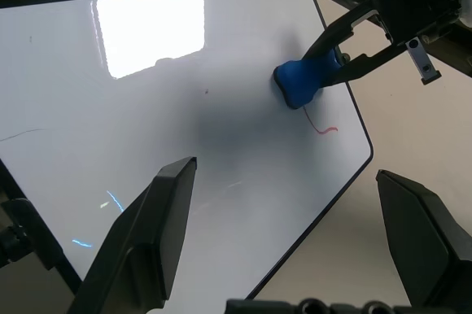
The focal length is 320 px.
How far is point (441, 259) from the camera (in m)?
0.084
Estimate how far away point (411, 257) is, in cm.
10.0
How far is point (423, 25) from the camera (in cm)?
22.9
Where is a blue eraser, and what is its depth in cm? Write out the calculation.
Position in the image: (299, 78)
Edge pixels: (281, 90), (338, 62)
Span in the image = √((338 − 281)² + (90 − 62)²) = 64 px
Physical span ≈ 5.8 cm
Depth = focal length × physical span / span in the image = 320 × 5.8 / 64 = 29.0 cm
